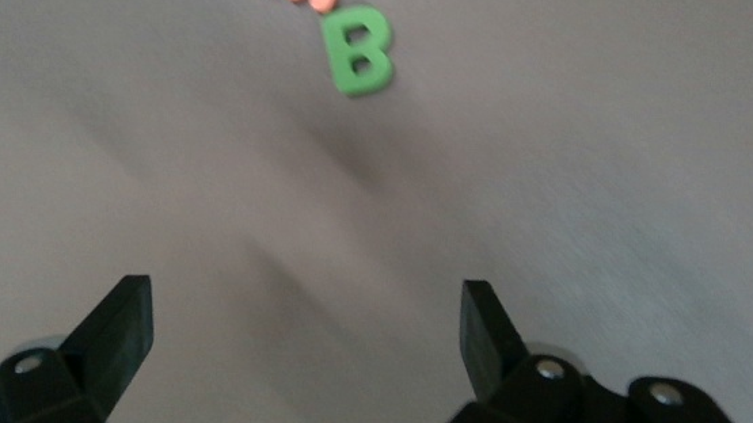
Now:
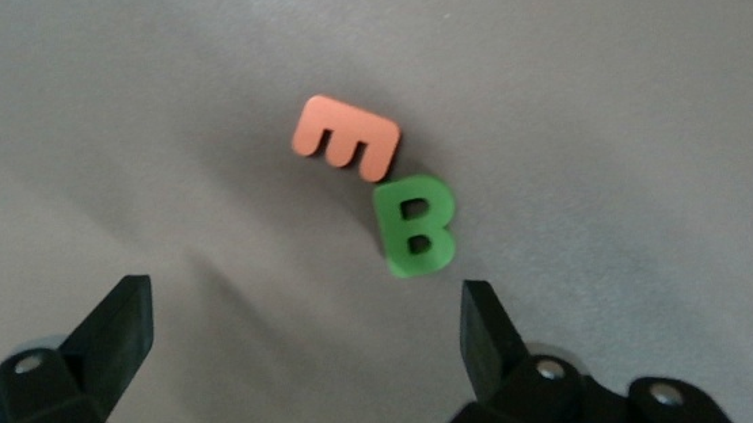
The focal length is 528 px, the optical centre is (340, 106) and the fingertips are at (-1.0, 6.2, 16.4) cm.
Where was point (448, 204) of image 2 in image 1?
[384, 29]
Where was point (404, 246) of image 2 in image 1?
[348, 67]
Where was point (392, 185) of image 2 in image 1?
[338, 14]
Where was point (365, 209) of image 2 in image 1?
[317, 40]
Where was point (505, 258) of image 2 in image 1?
[441, 87]
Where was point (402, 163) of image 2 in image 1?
out of view
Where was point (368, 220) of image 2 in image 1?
[320, 49]
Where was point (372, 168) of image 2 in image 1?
[320, 0]
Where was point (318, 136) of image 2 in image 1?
out of view
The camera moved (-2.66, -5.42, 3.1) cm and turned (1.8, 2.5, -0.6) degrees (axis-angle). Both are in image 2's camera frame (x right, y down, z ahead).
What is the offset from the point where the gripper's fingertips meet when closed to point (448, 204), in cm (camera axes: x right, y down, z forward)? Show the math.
Match in image 1: (384, 29)
Lens distortion: small
Without the rotation = (384, 29) rotated by (-1.8, -2.5, 0.6) degrees = (361, 46)
Disparity in y = 46 - 204 = -158 px
Pixels from centre = 46 - 106 = -60 px
Depth = (focal length * move down - pixels from centre * move ahead) / disparity = (528 * (-5.42) - (-60) * 3.1) / (-158) = (-2861.76 - (-186)) / (-158) = -2675.76 / (-158) = 16.9 cm
Right of the camera = (x - centre x) * depth / focal length = (448 - 340) * 16.9 / 528 = 3.5 cm
Down from the camera = (y - centre y) * depth / focal length = (204 - 106) * 16.9 / 528 = 3.1 cm
From the fingertips = (right, down, depth) - fingertips = (3.5, 3.1, 16.9) - (-1.0, 6.2, 16.4) = (4.5, -3.1, 0.5) cm
Between the fingers? no
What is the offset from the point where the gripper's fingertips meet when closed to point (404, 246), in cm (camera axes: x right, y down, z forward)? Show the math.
Match in image 1: (348, 67)
Lens distortion: small
Without the rotation = (348, 67) rotated by (-1.8, -2.5, 0.6) degrees = (325, 84)
Disparity in y = 84 - 246 = -162 px
Pixels from centre = 84 - 106 = -22 px
Depth = (focal length * move down - pixels from centre * move ahead) / disparity = (528 * (-5.42) - (-22) * 3.1) / (-162) = (-2861.76 - (-68.2)) / (-162) = -2793.56 / (-162) = 17.2 cm
Right of the camera = (x - centre x) * depth / focal length = (404 - 340) * 17.2 / 528 = 2.1 cm
Down from the camera = (y - centre y) * depth / focal length = (246 - 106) * 17.2 / 528 = 4.6 cm
From the fingertips = (right, down, depth) - fingertips = (2.1, 4.6, 17.2) - (-1.0, 6.2, 16.4) = (3.1, -1.6, 0.8) cm
Between the fingers? maybe
